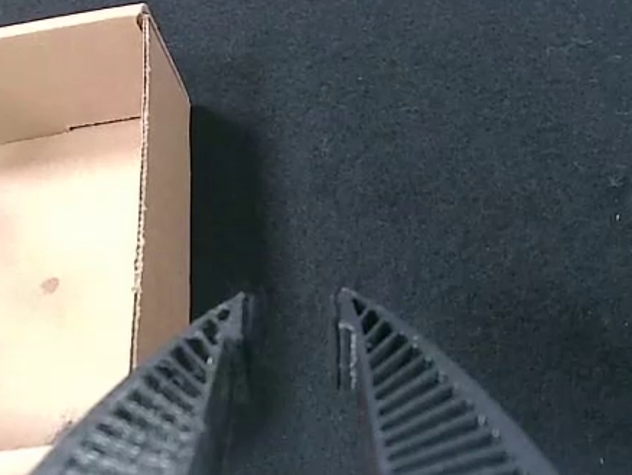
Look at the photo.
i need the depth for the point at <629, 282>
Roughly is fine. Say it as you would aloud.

Two hundred thirty-seven millimetres

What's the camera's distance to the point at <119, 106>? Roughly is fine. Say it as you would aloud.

Three hundred six millimetres

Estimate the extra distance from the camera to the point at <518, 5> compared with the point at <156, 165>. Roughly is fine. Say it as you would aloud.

Sixty-seven millimetres

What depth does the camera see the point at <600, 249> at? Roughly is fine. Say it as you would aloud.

Two hundred forty-five millimetres

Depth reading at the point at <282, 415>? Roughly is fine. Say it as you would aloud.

Two hundred thirty-six millimetres

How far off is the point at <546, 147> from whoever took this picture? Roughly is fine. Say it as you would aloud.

Two hundred seventy millimetres

